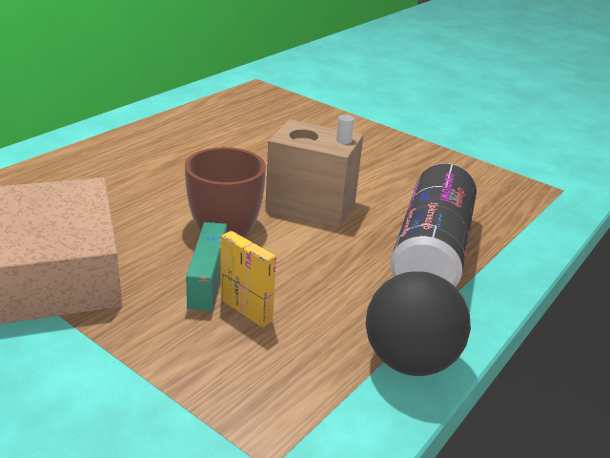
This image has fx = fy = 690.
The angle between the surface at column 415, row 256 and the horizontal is 90°.
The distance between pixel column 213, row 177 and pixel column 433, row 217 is 8 inches.
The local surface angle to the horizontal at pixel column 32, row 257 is 1°.
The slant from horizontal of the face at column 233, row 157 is 89°.
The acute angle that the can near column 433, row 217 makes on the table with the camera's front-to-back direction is 14°.
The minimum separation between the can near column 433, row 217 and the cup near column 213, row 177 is 5 inches.
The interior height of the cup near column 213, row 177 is 2 inches.
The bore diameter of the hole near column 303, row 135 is 1 inch.
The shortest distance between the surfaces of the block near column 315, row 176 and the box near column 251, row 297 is 5 inches.
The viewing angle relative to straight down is 58°.
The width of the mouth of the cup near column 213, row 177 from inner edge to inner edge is 2 inches.
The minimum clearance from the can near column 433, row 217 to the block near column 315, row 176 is 2 inches.
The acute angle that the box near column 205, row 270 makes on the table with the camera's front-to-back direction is 0°.
